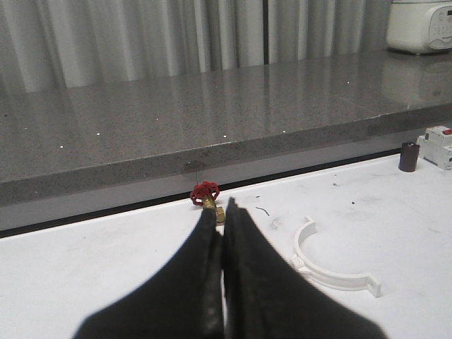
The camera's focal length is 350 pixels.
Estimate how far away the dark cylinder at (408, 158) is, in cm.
67.7
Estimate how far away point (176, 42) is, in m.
1.19
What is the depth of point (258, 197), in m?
0.62
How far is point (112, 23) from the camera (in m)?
1.11
